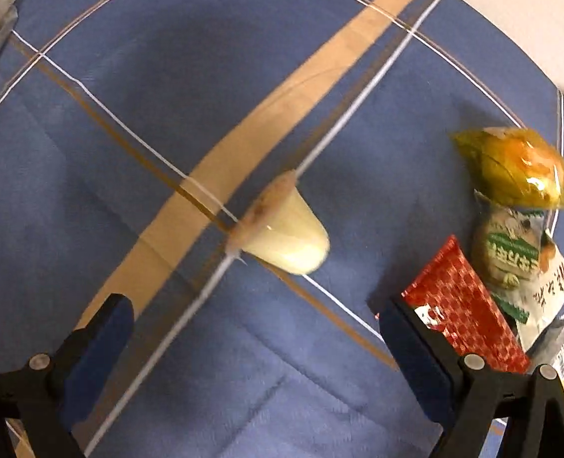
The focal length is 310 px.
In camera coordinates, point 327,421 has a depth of 14.3 centimeters.
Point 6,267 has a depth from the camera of 13.3 centimeters.
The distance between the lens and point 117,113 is 16.4 centimeters.
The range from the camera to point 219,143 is 16.8 centimeters.
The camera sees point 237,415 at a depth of 13.8 centimeters.
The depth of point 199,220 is 15.7 centimeters.
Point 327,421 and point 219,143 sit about 16.8 centimeters from each other.
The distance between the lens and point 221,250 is 15.5 centimeters.
